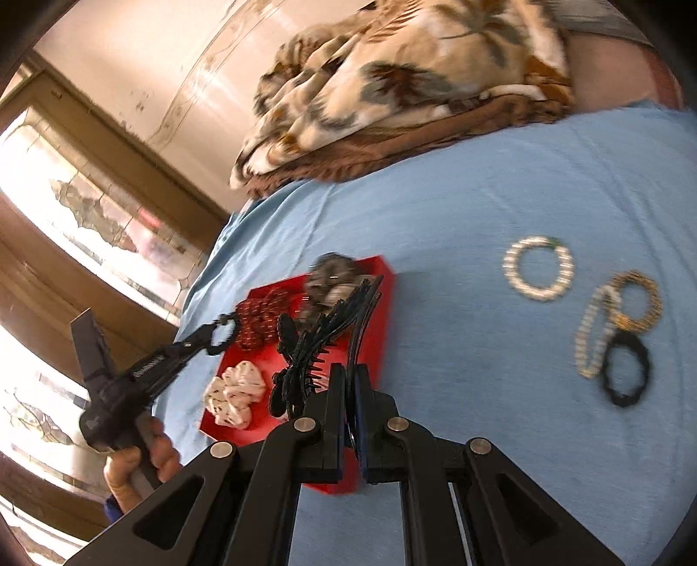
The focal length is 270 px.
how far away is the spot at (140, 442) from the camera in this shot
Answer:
6.3 inches
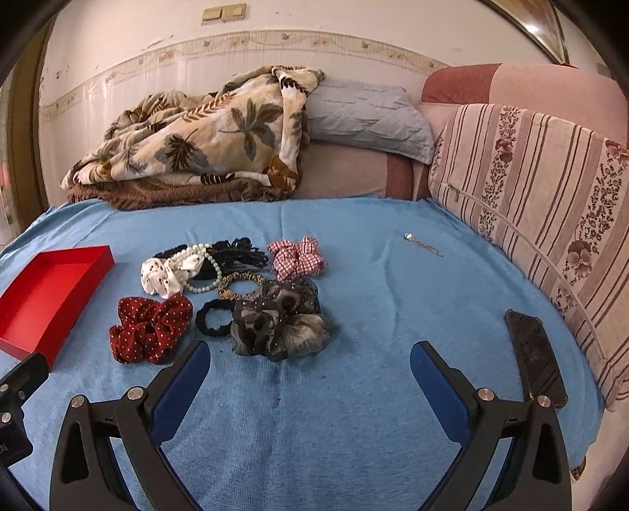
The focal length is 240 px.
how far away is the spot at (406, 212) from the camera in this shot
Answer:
22.1 inches
